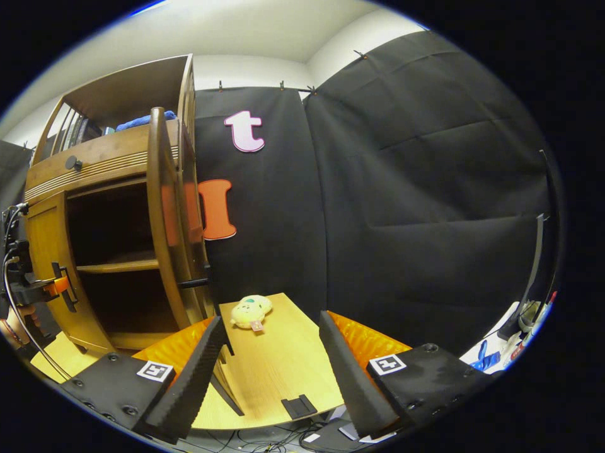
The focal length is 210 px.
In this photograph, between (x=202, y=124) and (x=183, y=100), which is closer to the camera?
(x=183, y=100)

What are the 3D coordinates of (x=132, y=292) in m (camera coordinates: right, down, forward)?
(-0.740, 0.340, 0.608)

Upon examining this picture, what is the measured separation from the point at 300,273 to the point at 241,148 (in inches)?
32.90

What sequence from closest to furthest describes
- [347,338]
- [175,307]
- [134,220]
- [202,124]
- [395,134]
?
[347,338] → [175,307] → [134,220] → [395,134] → [202,124]

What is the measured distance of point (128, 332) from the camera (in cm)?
37.1

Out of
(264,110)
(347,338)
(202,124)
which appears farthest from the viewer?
(264,110)

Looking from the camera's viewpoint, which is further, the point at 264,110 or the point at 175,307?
the point at 264,110

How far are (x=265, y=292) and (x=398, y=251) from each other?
728 mm

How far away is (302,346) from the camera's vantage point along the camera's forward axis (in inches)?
21.72

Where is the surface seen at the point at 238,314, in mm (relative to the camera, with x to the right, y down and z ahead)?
(-239, 396, 691)

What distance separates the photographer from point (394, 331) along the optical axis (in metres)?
0.750

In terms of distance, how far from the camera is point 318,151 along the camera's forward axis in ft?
3.590

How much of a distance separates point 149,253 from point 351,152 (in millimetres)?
986

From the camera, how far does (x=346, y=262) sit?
1010mm

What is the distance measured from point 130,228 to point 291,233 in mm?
797

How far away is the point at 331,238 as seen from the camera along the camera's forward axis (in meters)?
1.093

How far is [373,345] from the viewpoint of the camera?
89mm

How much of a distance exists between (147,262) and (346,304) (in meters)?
0.969

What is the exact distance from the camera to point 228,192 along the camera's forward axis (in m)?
0.945

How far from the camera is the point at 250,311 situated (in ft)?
2.302

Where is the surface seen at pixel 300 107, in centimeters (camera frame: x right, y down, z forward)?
(2.6, -86.1, 107.4)

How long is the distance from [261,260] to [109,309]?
0.823 meters

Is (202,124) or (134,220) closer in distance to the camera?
(134,220)
